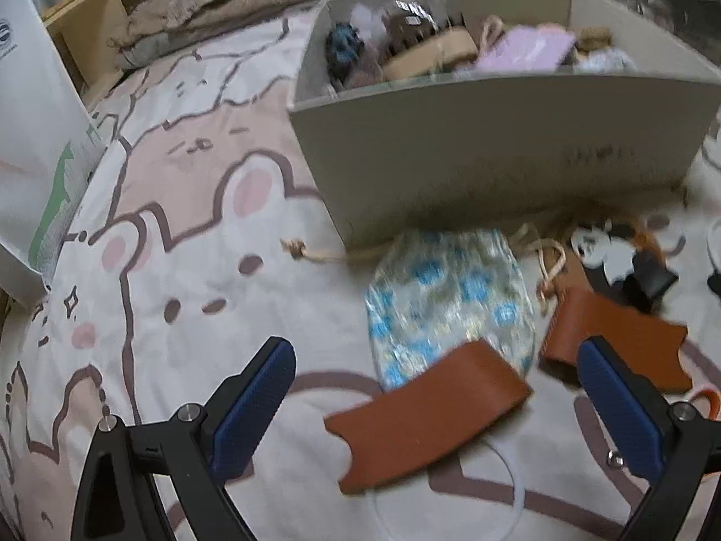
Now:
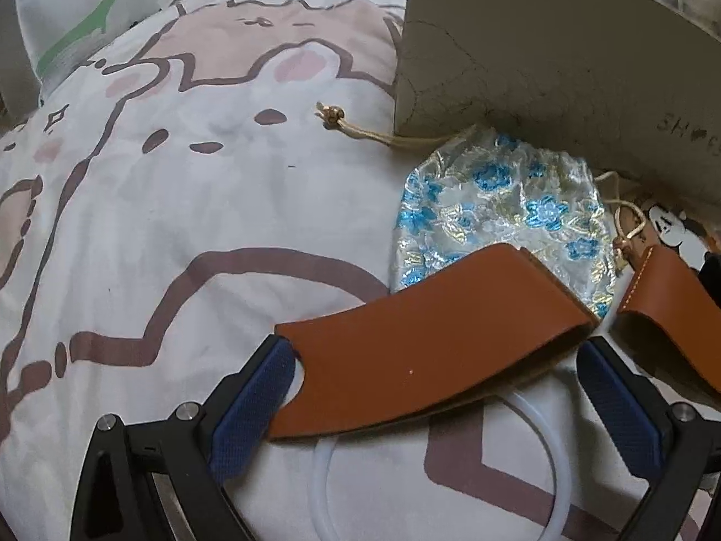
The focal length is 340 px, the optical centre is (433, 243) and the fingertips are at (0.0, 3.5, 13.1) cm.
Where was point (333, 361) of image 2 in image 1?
[365, 439]
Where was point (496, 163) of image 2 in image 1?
[428, 259]
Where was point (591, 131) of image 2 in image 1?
[499, 194]
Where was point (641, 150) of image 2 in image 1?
[552, 185]
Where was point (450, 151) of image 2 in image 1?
[390, 262]
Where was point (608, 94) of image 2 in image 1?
[502, 164]
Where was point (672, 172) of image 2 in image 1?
[591, 186]
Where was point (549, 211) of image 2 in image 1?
[477, 284]
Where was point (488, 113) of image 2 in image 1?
[410, 215]
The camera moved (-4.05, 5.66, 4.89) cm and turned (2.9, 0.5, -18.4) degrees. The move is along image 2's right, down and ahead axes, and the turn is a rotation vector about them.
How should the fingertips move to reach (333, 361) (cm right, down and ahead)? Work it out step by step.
Same point in image 1: (365, 439)
Lens distortion: too large to triangulate
Estimated depth ≈ 9.8 cm
Right of the camera ≈ -3.1 cm
Down from the camera ≈ 3.7 cm
From the fingertips = (right, down, depth) - fingertips = (-3.1, 3.7, 9.8) - (0.0, 3.5, 13.1) = (-3.1, 0.2, -3.3) cm
Between the fingers? maybe
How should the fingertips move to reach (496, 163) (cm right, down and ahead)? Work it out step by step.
Same point in image 1: (428, 259)
Lens distortion: small
With the camera's turn undone = (428, 259) rotated by (-2.9, -0.5, 18.4) degrees = (417, 273)
Shift in y = 273 - 163 = 110 px
Pixels from centre = 273 - 243 = 30 px
Depth = (focal length * move down - pixels from centre * move ahead) / shift = (340 * 5.66 - 30 * 4.89) / 110 = (1924.4 - 146.7) / 110 = 1777.7 / 110 = 16.2 cm
Right of the camera ≈ 3.1 cm
Down from the camera ≈ -3.9 cm
From the fingertips = (right, down, depth) - fingertips = (3.1, -3.9, 16.2) - (0.0, 3.5, 13.1) = (3.1, -7.4, 3.1) cm
Between the fingers? no
